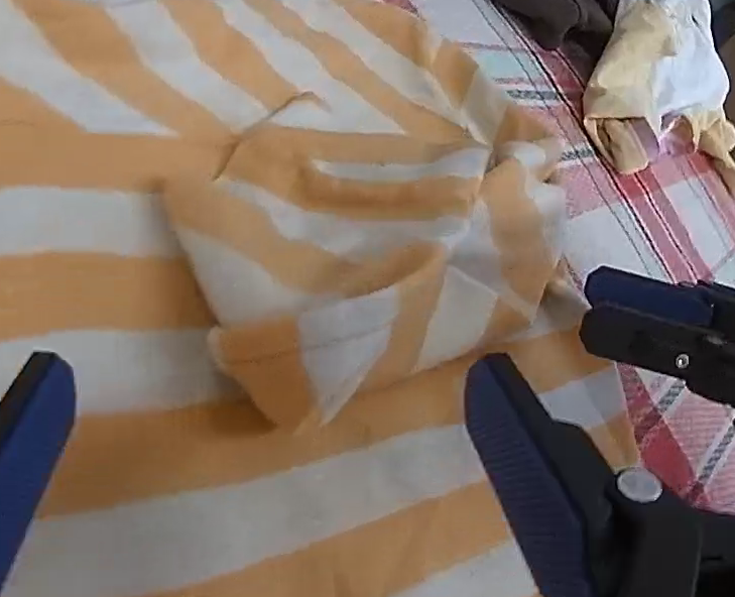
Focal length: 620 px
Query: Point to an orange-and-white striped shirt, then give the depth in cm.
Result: x=50, y=296, 15.0 centimeters
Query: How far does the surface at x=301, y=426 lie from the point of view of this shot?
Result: 17.3 centimeters
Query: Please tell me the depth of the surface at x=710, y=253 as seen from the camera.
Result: 44.5 centimeters
